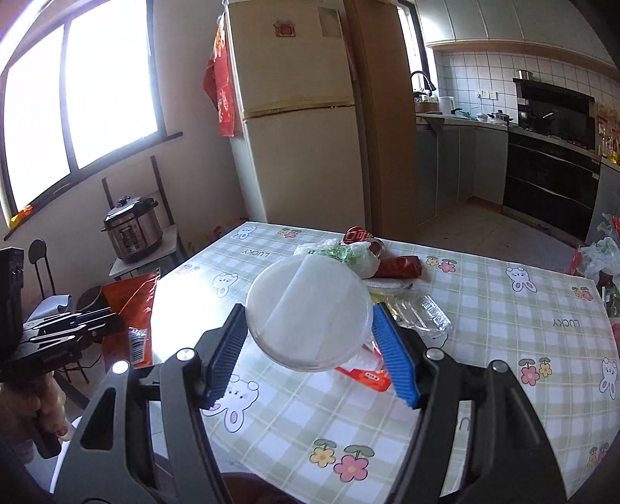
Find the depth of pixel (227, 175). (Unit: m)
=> ~1.318 meters.
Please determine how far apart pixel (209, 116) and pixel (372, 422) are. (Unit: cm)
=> ~146.5 centimeters.
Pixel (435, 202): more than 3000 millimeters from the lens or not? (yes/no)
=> No.
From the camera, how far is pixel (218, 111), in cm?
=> ~104.8 centimeters.
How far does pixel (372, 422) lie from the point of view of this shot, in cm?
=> ~24.2 centimeters.
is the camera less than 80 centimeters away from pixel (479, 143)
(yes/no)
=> No.
